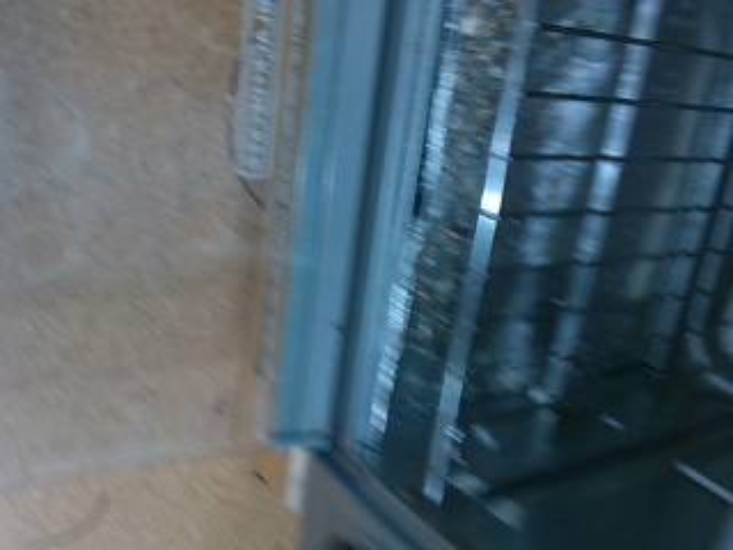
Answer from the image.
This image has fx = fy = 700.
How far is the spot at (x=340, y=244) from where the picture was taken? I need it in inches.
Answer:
10.2
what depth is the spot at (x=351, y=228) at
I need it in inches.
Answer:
10.2
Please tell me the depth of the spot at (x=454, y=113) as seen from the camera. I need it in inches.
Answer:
9.6
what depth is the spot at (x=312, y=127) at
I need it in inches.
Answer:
9.7
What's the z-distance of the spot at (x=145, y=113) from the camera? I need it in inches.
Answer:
10.9
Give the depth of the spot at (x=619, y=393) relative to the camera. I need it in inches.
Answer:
13.6
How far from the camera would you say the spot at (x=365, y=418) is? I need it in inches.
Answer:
10.9
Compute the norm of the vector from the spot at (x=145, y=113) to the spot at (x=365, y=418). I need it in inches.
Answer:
5.8
